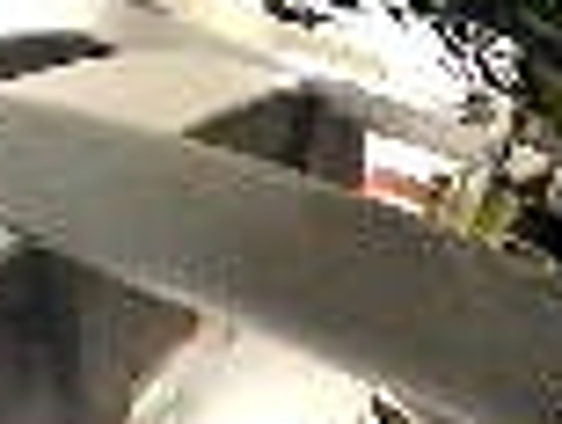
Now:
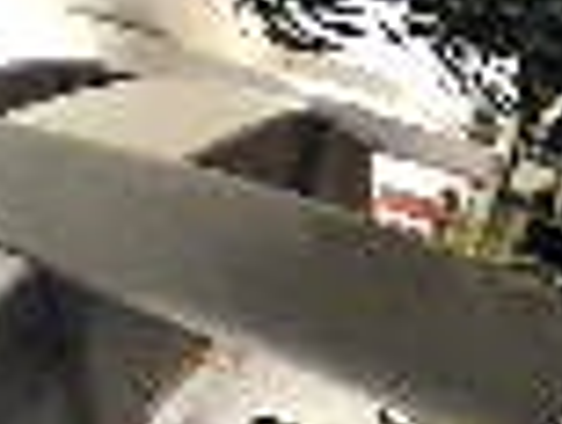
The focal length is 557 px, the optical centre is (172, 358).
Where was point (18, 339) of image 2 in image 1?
[7, 314]
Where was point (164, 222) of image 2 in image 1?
[156, 198]
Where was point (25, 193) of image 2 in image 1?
[15, 167]
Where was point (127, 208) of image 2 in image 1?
[119, 182]
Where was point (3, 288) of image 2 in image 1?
out of view
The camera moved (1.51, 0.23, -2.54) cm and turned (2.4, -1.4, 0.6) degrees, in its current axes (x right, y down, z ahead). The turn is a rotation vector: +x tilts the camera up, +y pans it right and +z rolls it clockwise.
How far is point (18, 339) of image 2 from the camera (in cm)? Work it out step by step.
Match in image 1: (7, 314)
Lens distortion: small
With the camera's turn undone = (7, 314) rotated by (-2.4, 1.4, -0.6) degrees = (22, 339)
Parallax in x = 22 - 18 = 4 px, too small to triangulate
Depth by eye ≈ 225.5 cm
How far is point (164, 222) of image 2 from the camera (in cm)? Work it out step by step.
Match in image 1: (156, 198)
Lens distortion: small
With the camera's turn undone = (156, 198) rotated by (-2.4, 1.4, -0.6) degrees = (168, 223)
Parallax in x = 168 - 164 = 4 px, too small to triangulate
Depth by eye ≈ 198.9 cm
